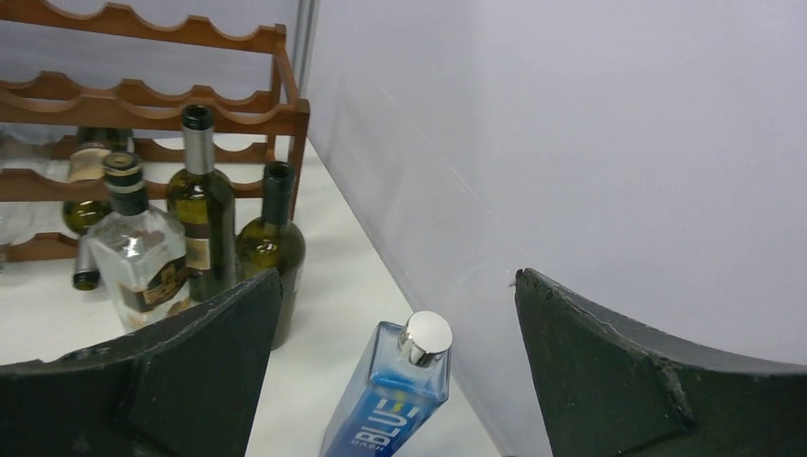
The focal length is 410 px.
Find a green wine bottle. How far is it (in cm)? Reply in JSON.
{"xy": [270, 242], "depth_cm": 41.7}
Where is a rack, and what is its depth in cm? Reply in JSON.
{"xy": [122, 113], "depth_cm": 43.2}
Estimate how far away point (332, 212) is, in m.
0.767
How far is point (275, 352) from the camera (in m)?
0.558
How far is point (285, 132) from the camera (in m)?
0.511
